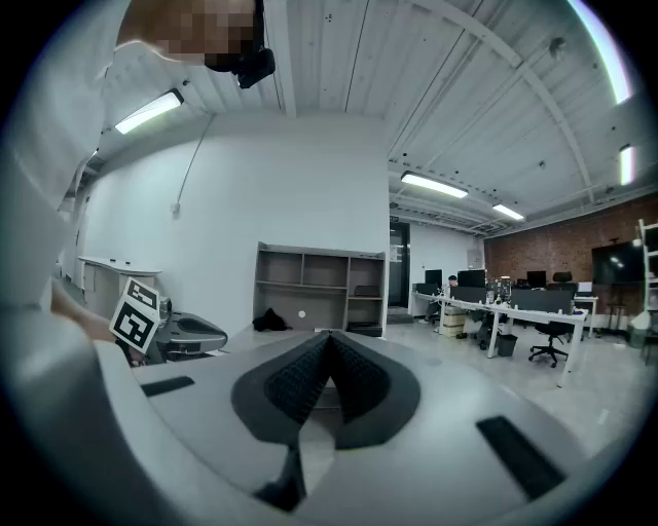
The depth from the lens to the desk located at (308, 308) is 110 centimetres.
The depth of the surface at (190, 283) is 105 centimetres.
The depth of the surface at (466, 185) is 227 centimetres.
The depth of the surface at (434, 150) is 174 centimetres.
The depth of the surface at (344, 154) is 126 centimetres.
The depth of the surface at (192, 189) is 113 centimetres.
